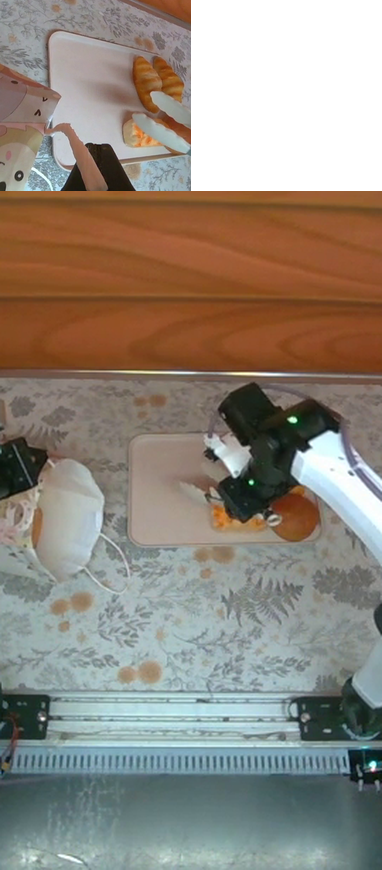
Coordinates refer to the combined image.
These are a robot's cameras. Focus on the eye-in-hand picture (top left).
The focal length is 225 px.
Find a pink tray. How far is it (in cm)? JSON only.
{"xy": [86, 83], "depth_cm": 46.4}
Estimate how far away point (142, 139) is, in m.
0.441
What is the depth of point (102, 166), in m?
0.072
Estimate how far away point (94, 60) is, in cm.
49.8
